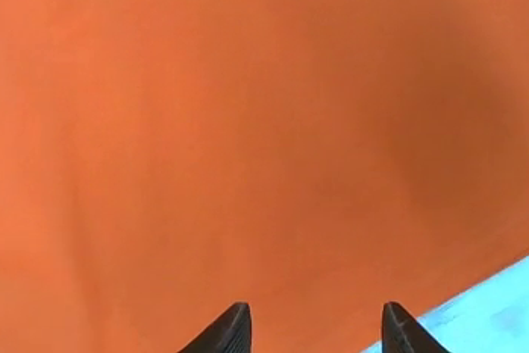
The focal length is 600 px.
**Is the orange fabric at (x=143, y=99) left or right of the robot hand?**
For the orange fabric at (x=143, y=99), it's left.

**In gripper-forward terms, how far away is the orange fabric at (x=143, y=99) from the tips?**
About 130 millimeters along the axis.

